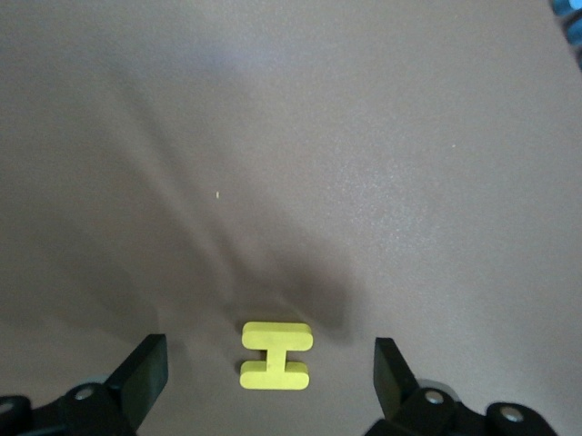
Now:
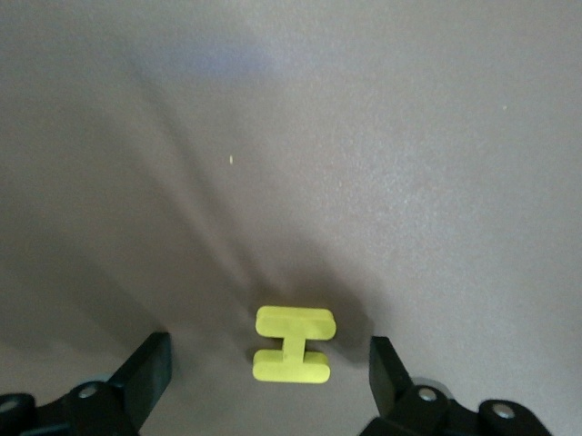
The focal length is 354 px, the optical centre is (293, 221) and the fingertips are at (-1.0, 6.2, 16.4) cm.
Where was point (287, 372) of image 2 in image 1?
[271, 381]
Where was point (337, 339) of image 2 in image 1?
[315, 348]
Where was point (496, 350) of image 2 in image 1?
[458, 355]
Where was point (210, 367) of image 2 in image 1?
[202, 367]
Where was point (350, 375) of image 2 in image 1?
[328, 381]
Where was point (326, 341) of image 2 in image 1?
[305, 351]
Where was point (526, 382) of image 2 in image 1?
[485, 384]
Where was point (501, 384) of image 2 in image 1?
[464, 386]
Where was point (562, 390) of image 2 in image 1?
[517, 390]
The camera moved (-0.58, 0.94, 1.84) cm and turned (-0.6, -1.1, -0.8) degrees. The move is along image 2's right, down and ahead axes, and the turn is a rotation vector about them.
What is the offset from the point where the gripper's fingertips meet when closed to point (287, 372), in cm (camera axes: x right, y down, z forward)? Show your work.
In image 1: (271, 381)
Lens distortion: small, but the parallax is too slight for a reliable depth
Depth ~ 14.0 cm
Right of the camera = (x - centre x) * depth / focal length = (287 - 293) * 14.0 / 354 = -0.2 cm
Down from the camera = (y - centre y) * depth / focal length = (372 - 221) * 14.0 / 354 = 6.0 cm
From the fingertips = (right, down, depth) - fingertips = (-0.2, 6.0, 14.0) - (-1.0, 6.2, 16.4) = (0.8, -0.2, -2.4) cm
If I closed now, would that point be between the fingertips? yes
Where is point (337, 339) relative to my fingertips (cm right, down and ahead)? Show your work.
In image 1: (315, 348)
Lens distortion: small
Without the rotation = (315, 348) rotated by (0.6, 1.1, 0.8) degrees = (320, 344)
Shift in x = 320 - 337 = -17 px
Pixels from centre = 320 - 293 = 27 px
Depth = (focal length * move right - pixels from centre * move ahead) / shift = (354 * (-0.58) - 27 * 1.84) / (-17) = (-205.32 - 49.68) / (-17) = -255 / (-17) = 15.0 cm
Right of the camera = (x - centre x) * depth / focal length = (337 - 293) * 15.0 / 354 = 1.9 cm
Down from the camera = (y - centre y) * depth / focal length = (339 - 221) * 15.0 / 354 = 5.0 cm
From the fingertips = (right, down, depth) - fingertips = (1.9, 5.0, 15.0) - (-1.0, 6.2, 16.4) = (2.9, -1.2, -1.4) cm
If I closed now, would that point be between the fingertips? maybe
